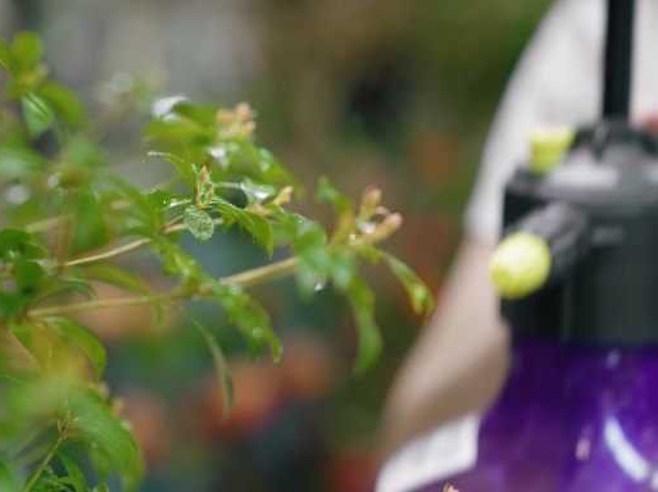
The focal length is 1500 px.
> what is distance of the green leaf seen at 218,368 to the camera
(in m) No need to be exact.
0.53m
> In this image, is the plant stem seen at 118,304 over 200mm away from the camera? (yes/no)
yes
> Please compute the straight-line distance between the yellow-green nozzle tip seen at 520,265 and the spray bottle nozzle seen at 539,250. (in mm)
9mm
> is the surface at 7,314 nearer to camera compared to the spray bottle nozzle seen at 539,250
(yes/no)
yes
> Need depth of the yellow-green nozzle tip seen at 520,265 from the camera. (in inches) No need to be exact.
21in
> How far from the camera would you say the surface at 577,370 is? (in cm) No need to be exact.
57cm
